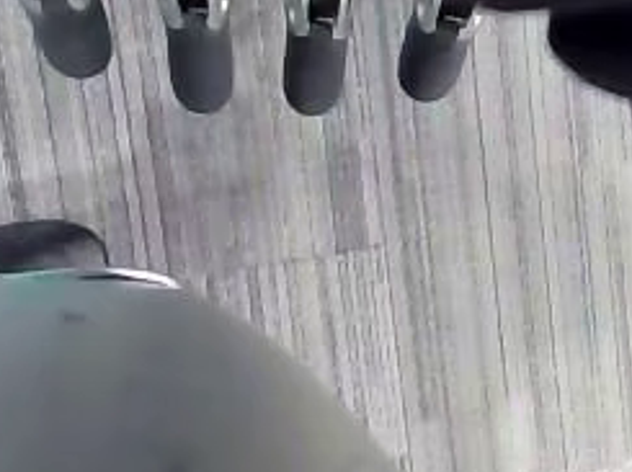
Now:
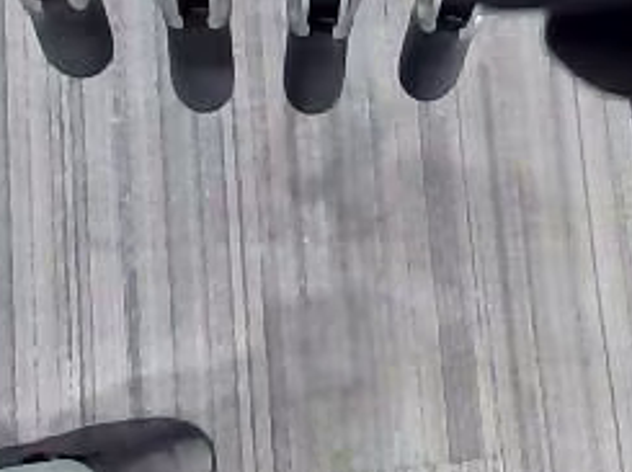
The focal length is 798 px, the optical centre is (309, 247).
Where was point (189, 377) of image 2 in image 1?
[73, 180]
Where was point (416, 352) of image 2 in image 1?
[301, 148]
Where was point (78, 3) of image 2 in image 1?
on the gripper
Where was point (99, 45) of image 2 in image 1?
on the gripper
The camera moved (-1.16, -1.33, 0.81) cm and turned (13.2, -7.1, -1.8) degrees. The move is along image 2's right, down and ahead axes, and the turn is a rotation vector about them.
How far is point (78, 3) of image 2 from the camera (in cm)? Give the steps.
In image 1: it moves with the camera, so can't triangulate
Estimated depth ~ 15.3 cm
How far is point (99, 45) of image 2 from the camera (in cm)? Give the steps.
In image 1: it moves with the camera, so can't triangulate
Estimated depth ~ 16.9 cm
